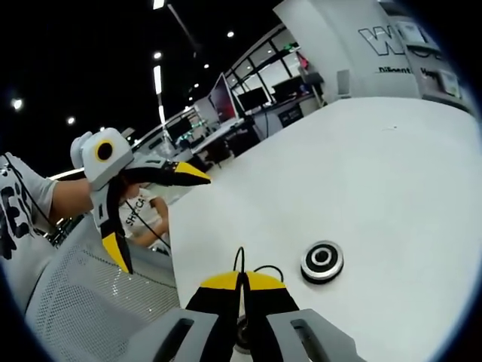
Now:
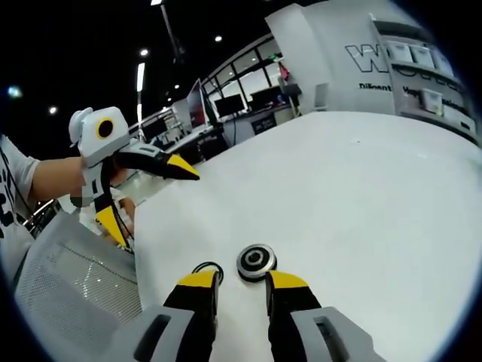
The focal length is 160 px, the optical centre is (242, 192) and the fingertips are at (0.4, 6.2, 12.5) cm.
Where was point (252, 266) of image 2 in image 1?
[319, 266]
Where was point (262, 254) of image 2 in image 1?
[330, 253]
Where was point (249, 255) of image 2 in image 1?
[316, 253]
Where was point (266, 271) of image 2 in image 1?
[335, 271]
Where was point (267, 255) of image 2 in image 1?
[336, 254]
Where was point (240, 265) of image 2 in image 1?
[305, 265]
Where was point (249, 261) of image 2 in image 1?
[316, 260]
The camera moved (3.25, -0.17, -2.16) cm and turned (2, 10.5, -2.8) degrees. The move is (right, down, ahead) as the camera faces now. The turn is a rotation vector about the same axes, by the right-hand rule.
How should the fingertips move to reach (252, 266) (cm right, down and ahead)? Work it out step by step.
In image 1: (319, 266)
Lens distortion: too large to triangulate
Estimated depth ≈ 14.8 cm
Right of the camera ≈ 1.0 cm
Down from the camera ≈ 7.4 cm
Offset = (right, down, depth) − fingertips = (1.0, 7.4, 14.8) − (0.4, 6.2, 12.5) = (0.6, 1.2, 2.3) cm
Between the fingers? no
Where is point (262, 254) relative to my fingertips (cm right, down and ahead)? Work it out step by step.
In image 1: (330, 253)
Lens distortion: too large to triangulate
Estimated depth ≈ 15.6 cm
Right of the camera ≈ 2.1 cm
Down from the camera ≈ 6.4 cm
Offset = (right, down, depth) − fingertips = (2.1, 6.4, 15.6) − (0.4, 6.2, 12.5) = (1.7, 0.2, 3.1) cm
Between the fingers? no
